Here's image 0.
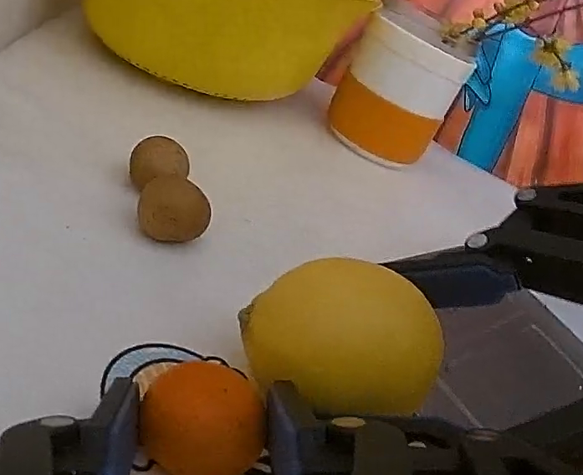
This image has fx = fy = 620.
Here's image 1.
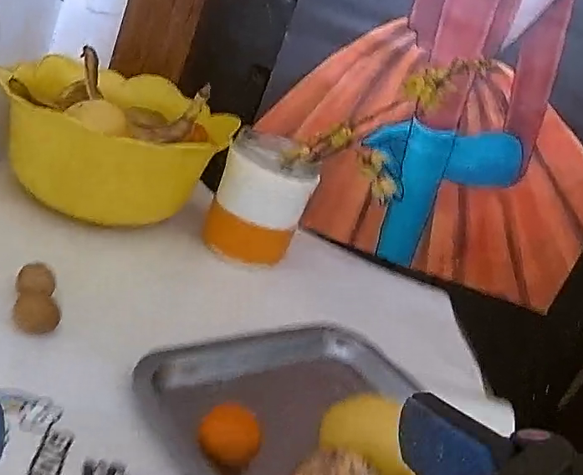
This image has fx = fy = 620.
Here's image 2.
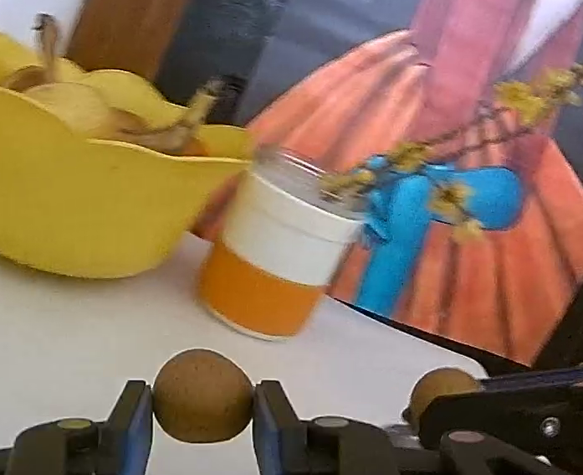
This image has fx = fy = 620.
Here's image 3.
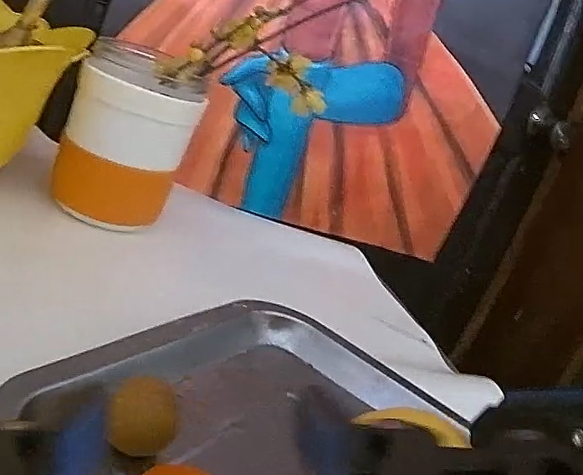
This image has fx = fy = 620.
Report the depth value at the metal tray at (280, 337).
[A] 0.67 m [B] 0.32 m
B
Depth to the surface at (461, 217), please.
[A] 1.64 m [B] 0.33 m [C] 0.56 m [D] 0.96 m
D
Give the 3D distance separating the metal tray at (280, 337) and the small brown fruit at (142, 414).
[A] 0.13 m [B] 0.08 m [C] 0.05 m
A
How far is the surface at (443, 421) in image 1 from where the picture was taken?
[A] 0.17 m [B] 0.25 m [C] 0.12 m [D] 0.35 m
C
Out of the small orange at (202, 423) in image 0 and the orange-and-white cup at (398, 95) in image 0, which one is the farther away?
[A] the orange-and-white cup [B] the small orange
A
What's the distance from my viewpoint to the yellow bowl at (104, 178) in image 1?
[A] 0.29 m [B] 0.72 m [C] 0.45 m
C
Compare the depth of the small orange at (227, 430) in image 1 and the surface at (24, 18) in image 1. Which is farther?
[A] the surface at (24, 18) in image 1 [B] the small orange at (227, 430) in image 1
A
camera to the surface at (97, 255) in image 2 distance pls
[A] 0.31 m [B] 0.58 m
A
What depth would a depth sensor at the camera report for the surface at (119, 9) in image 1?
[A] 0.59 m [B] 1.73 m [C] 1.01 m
A
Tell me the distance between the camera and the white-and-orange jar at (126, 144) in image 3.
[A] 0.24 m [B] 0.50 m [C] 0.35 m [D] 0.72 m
C
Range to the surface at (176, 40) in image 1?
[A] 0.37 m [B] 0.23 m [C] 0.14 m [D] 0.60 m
D
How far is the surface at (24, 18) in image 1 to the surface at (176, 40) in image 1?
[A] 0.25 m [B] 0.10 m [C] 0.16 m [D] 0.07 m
C
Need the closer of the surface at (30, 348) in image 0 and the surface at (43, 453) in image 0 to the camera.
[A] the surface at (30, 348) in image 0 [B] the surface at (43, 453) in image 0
B
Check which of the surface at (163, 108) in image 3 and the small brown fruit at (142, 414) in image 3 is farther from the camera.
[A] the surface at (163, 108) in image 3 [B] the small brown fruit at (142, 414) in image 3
A
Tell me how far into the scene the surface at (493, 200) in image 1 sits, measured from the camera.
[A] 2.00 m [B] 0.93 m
B
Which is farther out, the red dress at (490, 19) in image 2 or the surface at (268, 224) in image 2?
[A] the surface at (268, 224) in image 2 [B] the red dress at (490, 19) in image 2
B
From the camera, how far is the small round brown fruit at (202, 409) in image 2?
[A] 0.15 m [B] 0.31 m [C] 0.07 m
A
